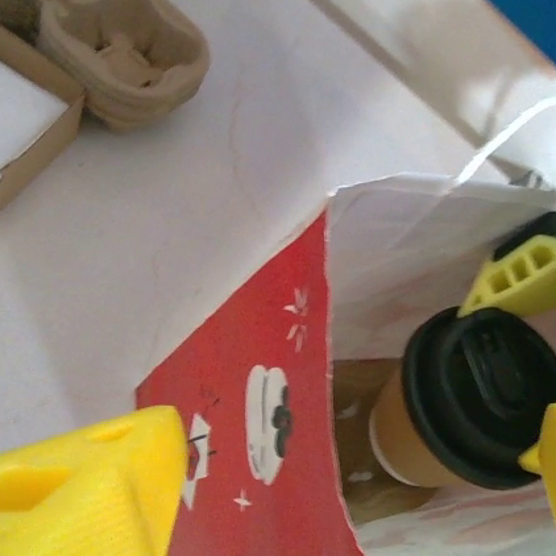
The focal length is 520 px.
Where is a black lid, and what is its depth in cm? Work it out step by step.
Location: (482, 377)
Opposite edges: (449, 466), (512, 315)
Size in the image = sqrt((512 - 449)^2 + (466 - 315)^2) = 164 px
Actual size: about 7.7 cm
Distance from the camera = focal length * actual size / size in the image = 520 * 7.7 / 164 = 24.4 cm
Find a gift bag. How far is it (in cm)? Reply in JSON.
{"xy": [395, 247], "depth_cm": 23.2}
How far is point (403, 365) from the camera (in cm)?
24.3
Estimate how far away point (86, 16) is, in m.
0.380
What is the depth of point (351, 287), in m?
0.266
